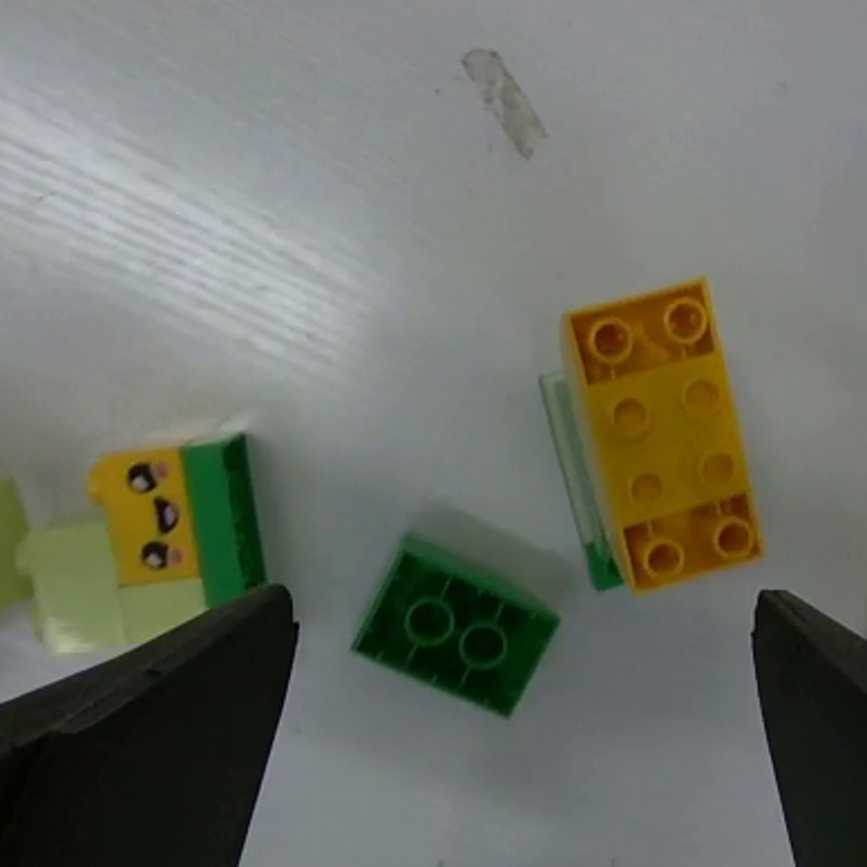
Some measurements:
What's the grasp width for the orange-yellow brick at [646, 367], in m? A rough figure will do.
0.03

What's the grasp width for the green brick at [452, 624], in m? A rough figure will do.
0.05

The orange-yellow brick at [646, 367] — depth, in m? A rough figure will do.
0.19

